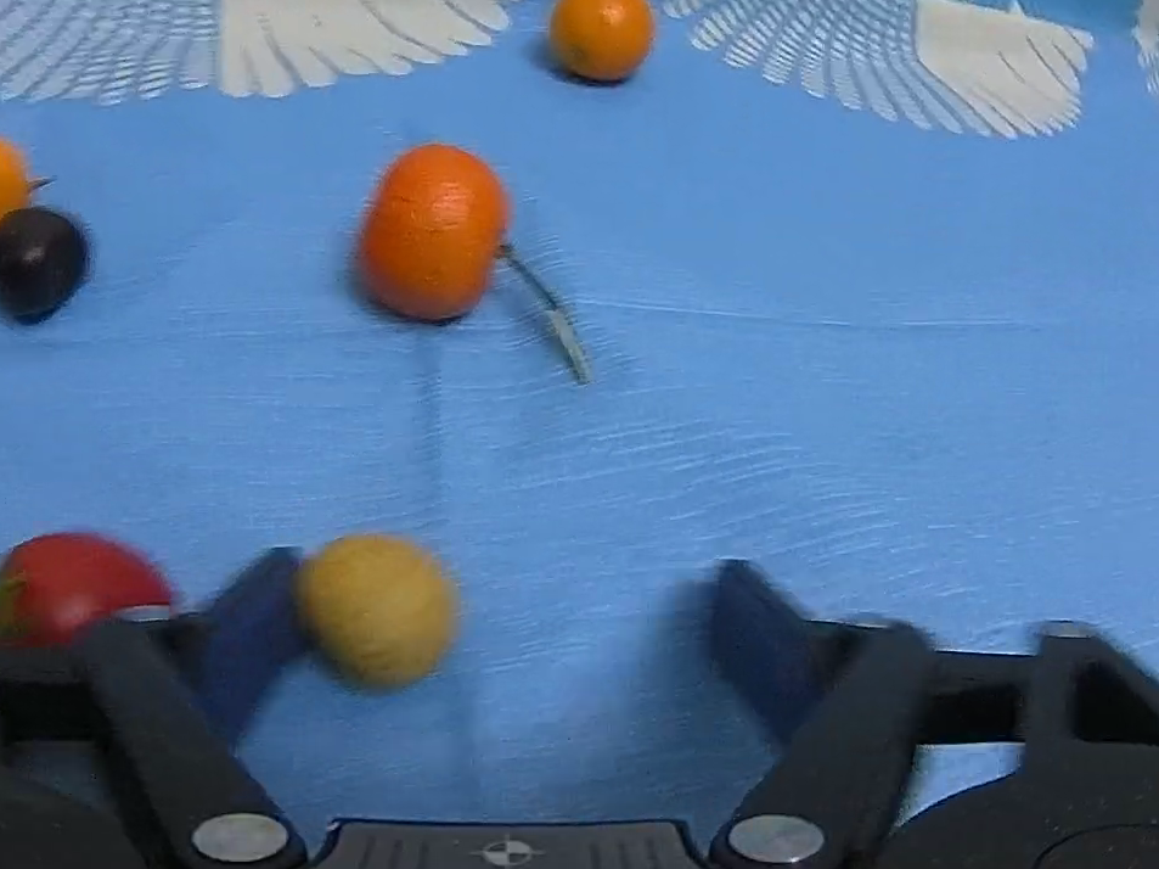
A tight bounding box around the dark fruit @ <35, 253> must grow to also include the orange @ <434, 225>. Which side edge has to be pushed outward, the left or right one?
Right.

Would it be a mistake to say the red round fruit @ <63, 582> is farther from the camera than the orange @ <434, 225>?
Yes.

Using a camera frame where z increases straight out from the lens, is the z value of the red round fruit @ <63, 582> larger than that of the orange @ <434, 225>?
No.

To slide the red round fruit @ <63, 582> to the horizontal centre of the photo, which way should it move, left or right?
Right.

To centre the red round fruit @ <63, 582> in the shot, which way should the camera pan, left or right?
Left.

